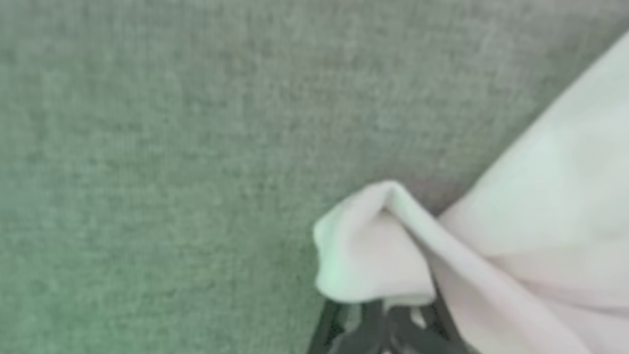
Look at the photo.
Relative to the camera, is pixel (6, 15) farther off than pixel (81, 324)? no
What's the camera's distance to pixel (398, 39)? Estimated at 9.5 cm.
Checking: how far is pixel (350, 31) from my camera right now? Roughly 9.4 cm.
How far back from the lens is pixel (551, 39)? Approximately 10.4 cm.
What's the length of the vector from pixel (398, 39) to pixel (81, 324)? Close to 7.6 cm.
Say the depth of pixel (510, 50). That's 10.2 cm.
